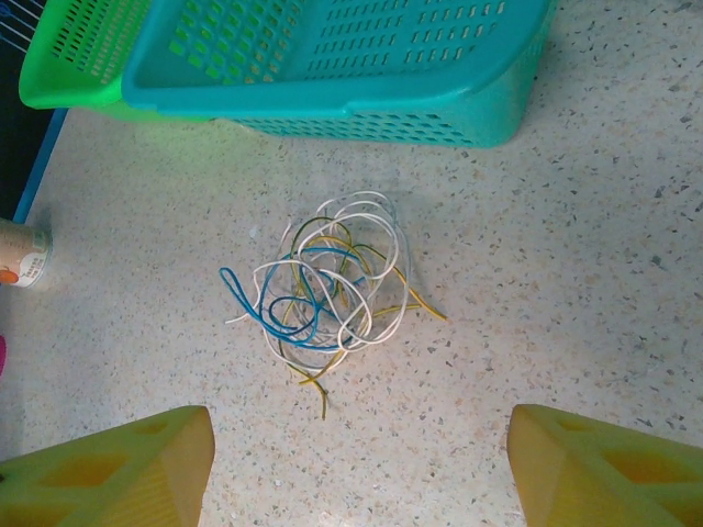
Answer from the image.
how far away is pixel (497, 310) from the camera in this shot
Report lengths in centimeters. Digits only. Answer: 21.6
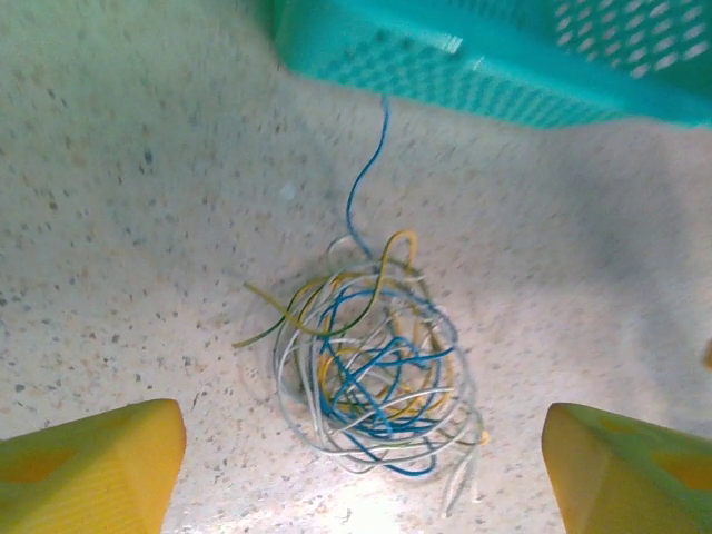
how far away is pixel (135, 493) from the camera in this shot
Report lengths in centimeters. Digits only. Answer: 7.6
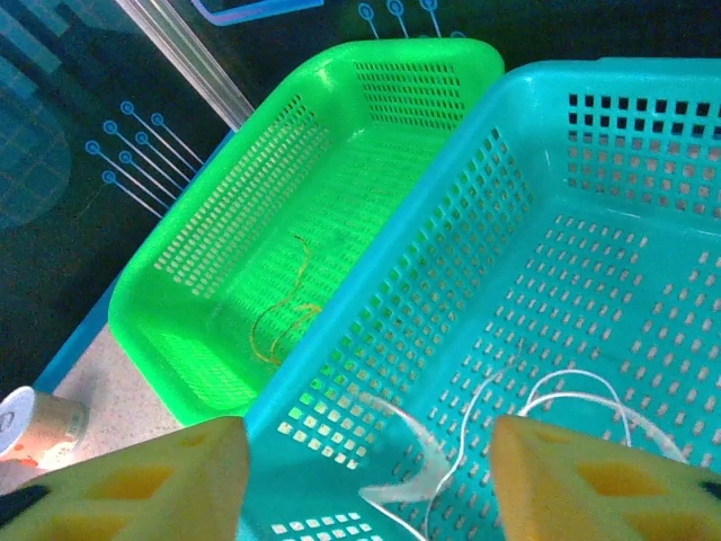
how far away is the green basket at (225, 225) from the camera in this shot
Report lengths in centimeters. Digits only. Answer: 47.7
